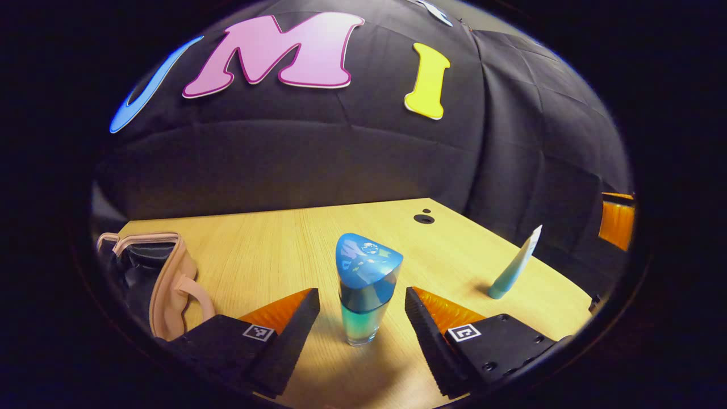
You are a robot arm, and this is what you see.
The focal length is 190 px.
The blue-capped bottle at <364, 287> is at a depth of 74 mm.
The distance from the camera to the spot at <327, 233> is 370 mm.
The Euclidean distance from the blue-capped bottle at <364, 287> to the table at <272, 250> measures 281 mm.
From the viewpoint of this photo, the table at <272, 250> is 296 mm away.
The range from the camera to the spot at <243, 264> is 248 mm.
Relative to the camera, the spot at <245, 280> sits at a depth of 216 mm.
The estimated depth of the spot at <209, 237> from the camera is 288 mm.
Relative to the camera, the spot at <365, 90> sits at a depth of 323 mm.
